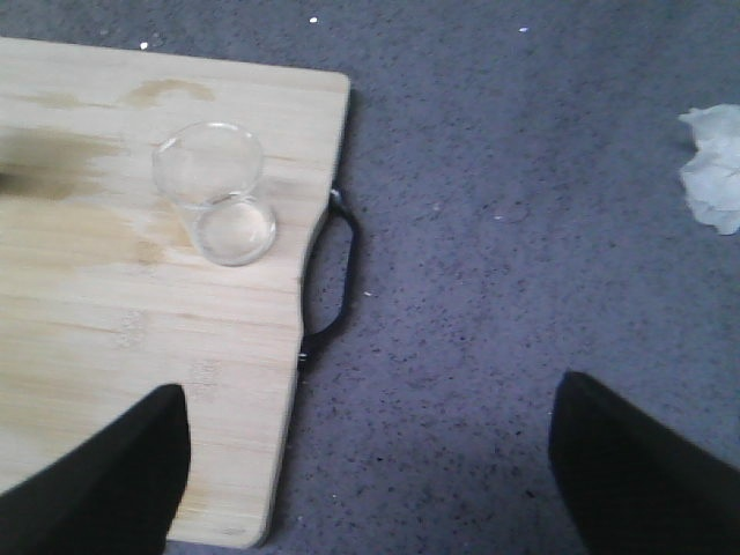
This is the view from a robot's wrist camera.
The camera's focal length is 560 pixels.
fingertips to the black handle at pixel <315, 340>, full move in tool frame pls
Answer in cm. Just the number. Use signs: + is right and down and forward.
-2.9, 6.7, 15.9
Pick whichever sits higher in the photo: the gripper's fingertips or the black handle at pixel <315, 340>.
the black handle at pixel <315, 340>
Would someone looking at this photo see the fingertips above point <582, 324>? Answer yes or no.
no
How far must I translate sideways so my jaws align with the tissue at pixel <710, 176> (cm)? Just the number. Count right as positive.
20.3
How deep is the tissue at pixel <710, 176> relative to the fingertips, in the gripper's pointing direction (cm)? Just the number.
23.7
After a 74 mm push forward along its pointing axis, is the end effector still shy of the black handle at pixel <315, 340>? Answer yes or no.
yes
